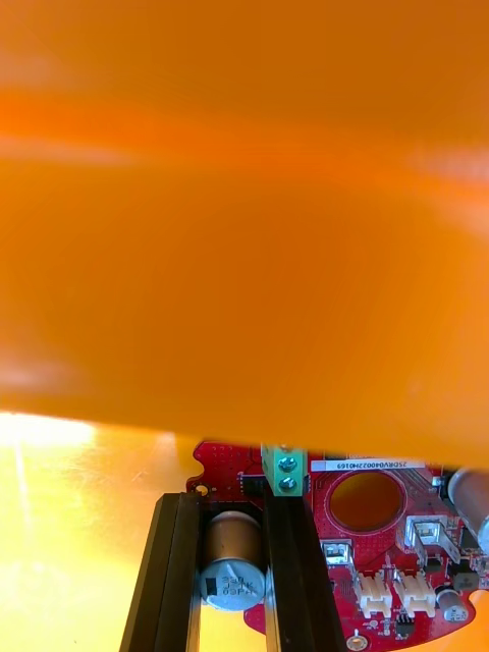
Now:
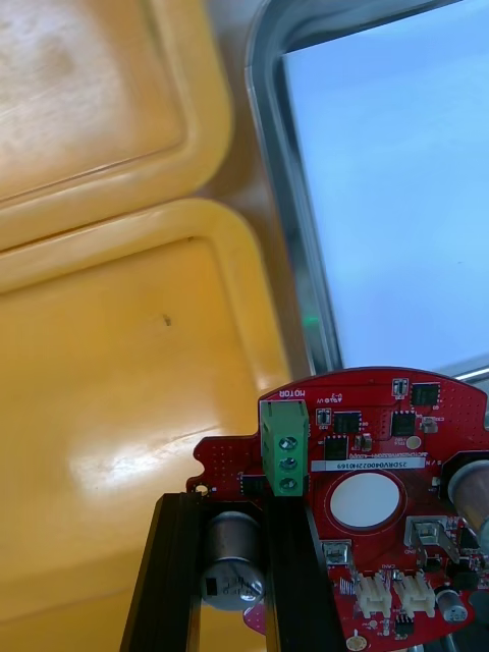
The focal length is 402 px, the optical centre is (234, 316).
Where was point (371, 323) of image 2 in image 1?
out of view
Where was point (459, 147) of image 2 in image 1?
out of view
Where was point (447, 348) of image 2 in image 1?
out of view
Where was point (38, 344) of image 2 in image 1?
[129, 385]
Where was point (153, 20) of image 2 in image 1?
out of view
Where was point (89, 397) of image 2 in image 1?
hidden
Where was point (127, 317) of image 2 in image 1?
[355, 408]
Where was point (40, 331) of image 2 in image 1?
[150, 361]
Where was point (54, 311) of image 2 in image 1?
[208, 334]
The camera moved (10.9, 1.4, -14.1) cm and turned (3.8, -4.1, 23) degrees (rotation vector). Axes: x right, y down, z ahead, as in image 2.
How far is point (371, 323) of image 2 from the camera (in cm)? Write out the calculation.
In image 1: out of view, so can't triangulate
Depth ≈ 25.1 cm
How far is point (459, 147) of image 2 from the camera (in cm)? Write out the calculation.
In image 1: out of view, so can't triangulate
Depth ≈ 21.6 cm
